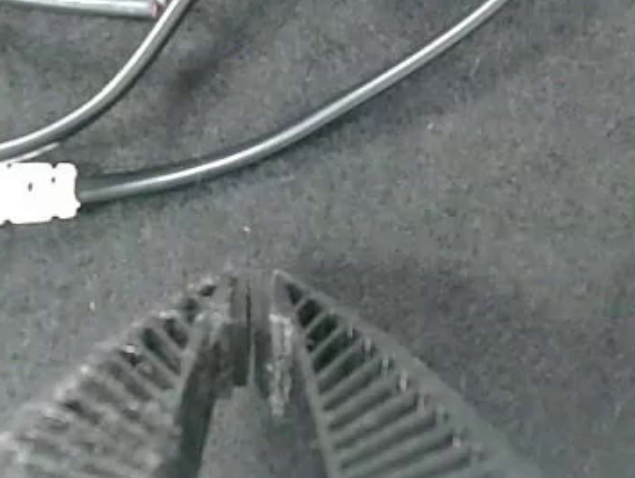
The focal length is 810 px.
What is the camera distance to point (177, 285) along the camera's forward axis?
0.14 m

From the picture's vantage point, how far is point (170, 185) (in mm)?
133

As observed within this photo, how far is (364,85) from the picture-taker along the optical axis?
13.3 centimetres

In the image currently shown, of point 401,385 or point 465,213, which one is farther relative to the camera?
point 465,213

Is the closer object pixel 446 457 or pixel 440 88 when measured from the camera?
pixel 446 457

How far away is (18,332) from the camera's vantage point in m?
0.14

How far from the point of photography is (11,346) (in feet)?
0.45

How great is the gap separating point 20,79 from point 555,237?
9.3 cm

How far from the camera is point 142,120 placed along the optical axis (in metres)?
0.13

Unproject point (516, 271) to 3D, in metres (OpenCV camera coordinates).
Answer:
(0.033, 0.005, 0.136)

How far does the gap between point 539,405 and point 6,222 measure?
0.09 metres

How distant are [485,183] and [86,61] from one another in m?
0.07

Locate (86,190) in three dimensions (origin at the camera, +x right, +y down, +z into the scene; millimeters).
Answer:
(-38, -8, 133)

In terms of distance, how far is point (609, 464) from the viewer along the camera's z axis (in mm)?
137

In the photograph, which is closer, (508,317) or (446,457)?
(446,457)

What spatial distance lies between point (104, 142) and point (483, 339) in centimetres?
7.1

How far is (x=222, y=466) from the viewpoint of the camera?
0.14 metres

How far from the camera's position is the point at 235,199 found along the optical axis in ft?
0.45

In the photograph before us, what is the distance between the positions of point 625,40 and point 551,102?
0.02m

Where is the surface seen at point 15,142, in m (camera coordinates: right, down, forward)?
(-0.049, -0.016, 0.129)

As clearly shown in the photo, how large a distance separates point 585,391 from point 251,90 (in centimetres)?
7.4
